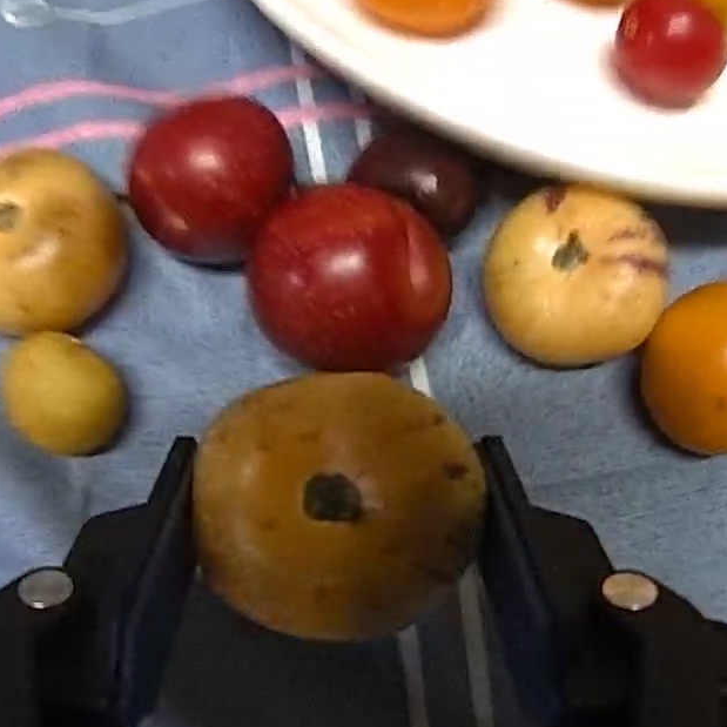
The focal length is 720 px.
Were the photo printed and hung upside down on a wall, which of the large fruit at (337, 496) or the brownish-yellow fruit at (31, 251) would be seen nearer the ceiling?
the large fruit
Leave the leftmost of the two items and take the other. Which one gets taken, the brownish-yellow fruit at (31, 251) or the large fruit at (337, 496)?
the large fruit
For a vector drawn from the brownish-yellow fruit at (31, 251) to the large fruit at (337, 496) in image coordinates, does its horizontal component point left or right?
right
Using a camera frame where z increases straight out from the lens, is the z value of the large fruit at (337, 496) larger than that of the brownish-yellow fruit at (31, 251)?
no
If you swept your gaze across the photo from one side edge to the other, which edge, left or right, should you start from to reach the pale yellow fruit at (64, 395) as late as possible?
right
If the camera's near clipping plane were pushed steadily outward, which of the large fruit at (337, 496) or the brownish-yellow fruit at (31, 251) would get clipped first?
the large fruit
